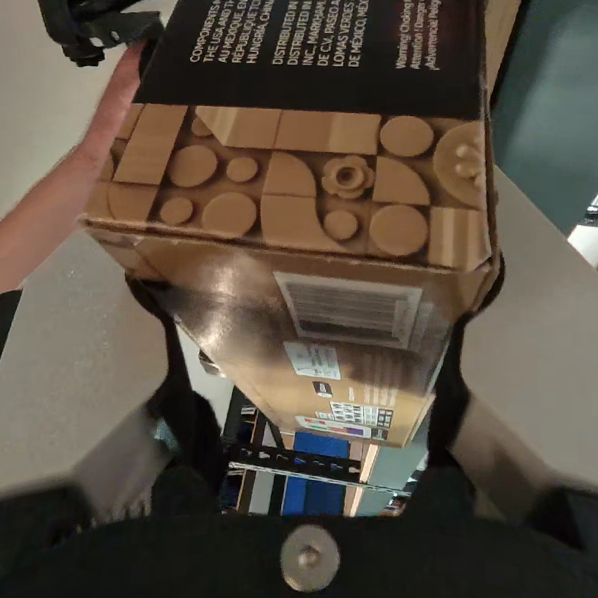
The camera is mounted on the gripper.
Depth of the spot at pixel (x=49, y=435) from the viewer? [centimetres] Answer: I'd estimate 6.9 cm.
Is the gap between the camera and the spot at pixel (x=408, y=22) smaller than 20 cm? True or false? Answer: true
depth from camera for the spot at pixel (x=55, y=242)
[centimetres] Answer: About 35.9 cm.
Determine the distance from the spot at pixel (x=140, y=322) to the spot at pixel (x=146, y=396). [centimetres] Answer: That's roughly 1.5 cm.
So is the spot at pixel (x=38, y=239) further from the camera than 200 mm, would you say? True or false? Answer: true
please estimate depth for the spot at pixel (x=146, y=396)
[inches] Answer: Roughly 2.9 in from the viewpoint.
